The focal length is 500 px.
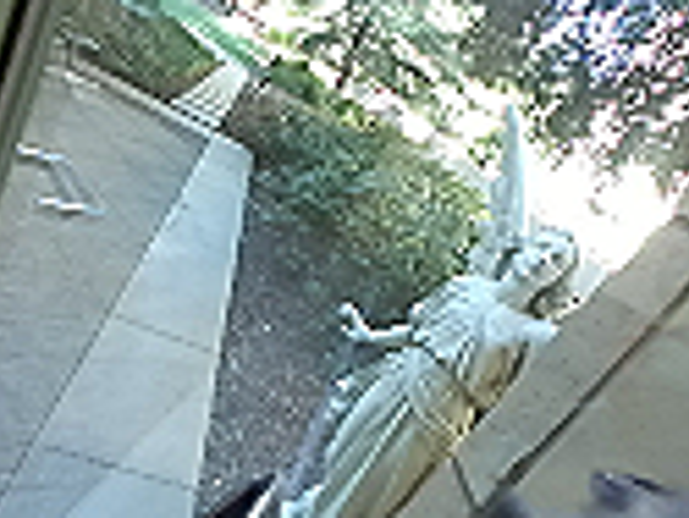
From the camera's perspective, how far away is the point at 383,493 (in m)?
1.084

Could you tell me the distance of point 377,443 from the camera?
108.6 cm

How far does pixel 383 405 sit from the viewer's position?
1.075 metres

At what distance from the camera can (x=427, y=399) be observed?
1067mm
